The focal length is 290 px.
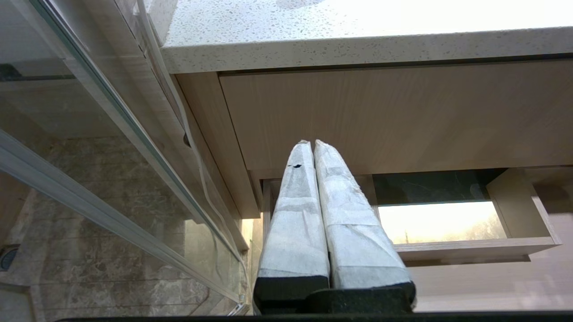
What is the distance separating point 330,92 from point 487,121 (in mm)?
301

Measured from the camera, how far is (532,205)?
687 millimetres

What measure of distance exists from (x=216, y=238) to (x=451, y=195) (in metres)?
0.68

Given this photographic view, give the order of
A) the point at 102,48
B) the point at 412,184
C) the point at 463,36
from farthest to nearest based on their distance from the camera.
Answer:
the point at 412,184 → the point at 463,36 → the point at 102,48

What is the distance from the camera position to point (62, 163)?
235 mm

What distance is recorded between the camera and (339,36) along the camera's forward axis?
0.33 metres

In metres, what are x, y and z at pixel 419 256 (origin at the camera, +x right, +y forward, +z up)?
(0.316, 0.699, -0.217)

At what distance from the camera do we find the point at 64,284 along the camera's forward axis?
0.94 m

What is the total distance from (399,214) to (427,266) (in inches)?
6.16

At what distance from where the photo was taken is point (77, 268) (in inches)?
37.84

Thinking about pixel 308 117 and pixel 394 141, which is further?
pixel 394 141

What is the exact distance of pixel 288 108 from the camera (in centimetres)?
45.8

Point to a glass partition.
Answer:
(89, 148)

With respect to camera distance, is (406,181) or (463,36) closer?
(463,36)

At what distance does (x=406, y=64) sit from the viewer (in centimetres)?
39.3

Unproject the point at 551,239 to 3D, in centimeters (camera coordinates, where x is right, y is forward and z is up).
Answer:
(57.8, 64.4, -16.1)

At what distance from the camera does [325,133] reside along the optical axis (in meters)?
0.52

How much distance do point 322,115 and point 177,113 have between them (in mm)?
220
